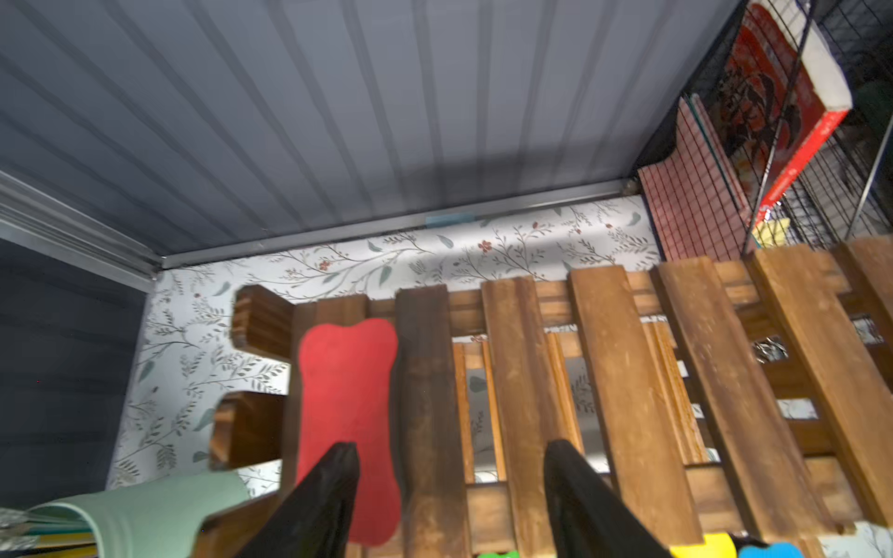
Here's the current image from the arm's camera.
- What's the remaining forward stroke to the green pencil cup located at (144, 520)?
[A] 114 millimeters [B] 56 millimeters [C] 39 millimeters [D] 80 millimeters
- [D]
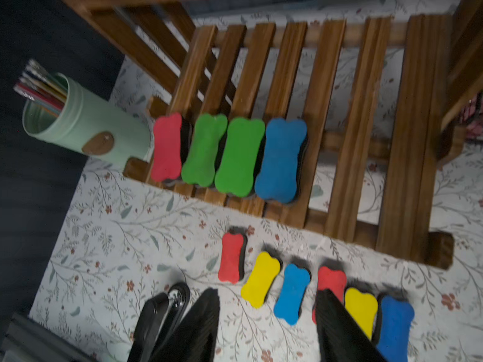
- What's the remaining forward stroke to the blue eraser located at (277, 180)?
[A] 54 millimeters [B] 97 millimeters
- [B]
